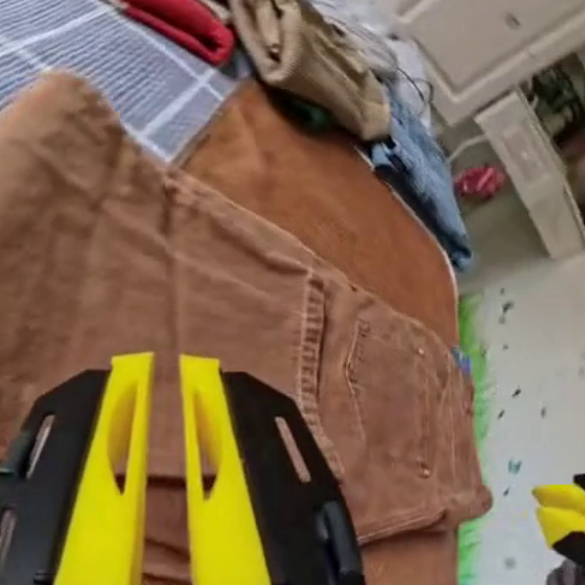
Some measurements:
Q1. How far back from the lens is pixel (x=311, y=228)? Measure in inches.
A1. 34.5 in

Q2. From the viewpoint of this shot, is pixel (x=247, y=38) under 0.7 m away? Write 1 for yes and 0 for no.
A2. 0

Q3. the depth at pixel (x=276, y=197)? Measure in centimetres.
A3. 82.1 cm

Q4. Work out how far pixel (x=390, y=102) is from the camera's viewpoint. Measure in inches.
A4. 58.1 in

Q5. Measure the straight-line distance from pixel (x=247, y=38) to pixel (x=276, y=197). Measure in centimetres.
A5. 46.3 cm

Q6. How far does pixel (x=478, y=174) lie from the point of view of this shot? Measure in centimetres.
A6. 230.7 cm

